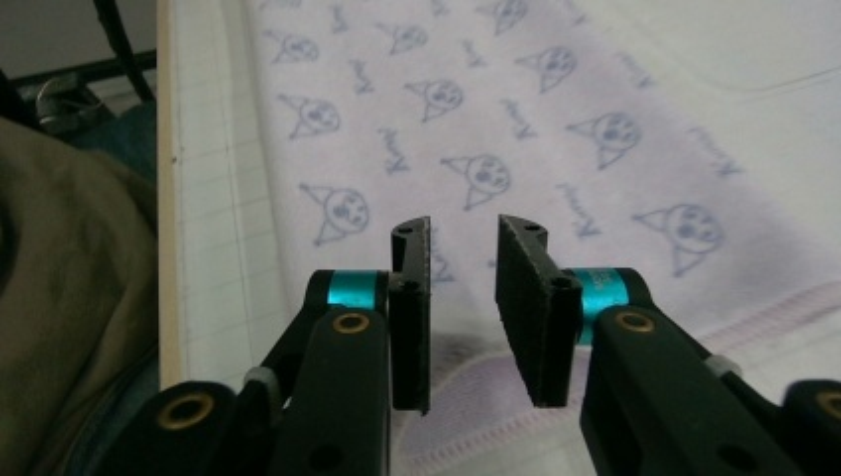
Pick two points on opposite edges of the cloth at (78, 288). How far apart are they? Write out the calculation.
Actual size ≈ 17.4 cm
Edge pixels: (78, 151), (78, 433)
Size in the image = 433 − 151 = 282 px
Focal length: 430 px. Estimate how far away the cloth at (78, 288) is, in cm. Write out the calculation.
Depth = focal length × actual size / size in the image = 430 × 17.4 / 282 = 26.5 cm
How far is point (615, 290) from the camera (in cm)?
8.1
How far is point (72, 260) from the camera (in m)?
0.242
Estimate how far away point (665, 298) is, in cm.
16.2
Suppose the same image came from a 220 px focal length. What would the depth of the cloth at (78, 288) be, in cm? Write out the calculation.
Depth = focal length × actual size / size in the image = 220 × 17.4 / 282 = 13.6 cm
